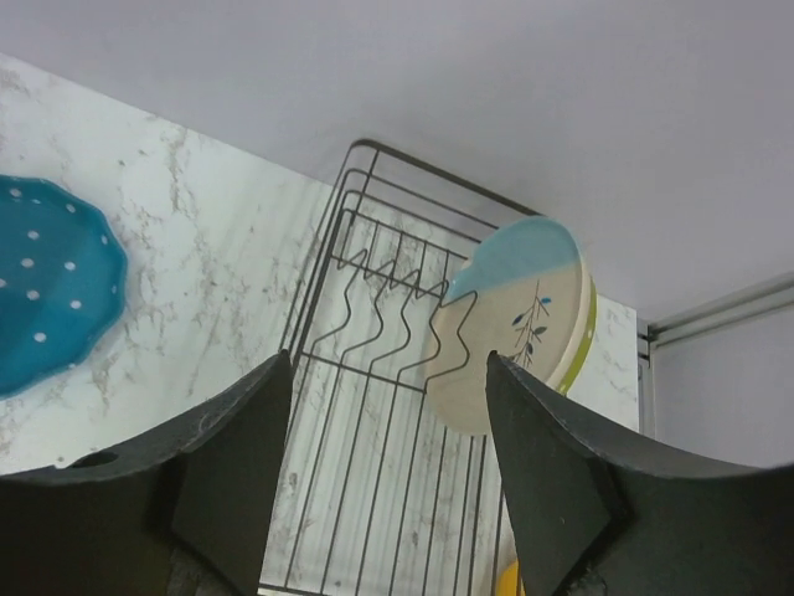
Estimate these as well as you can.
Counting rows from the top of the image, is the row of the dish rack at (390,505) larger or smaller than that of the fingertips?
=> The row number is larger for the dish rack at (390,505).
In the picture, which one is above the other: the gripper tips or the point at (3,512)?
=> The gripper tips appear above the point at (3,512) in the picture.
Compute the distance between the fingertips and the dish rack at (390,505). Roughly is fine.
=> 0.36 metres away.
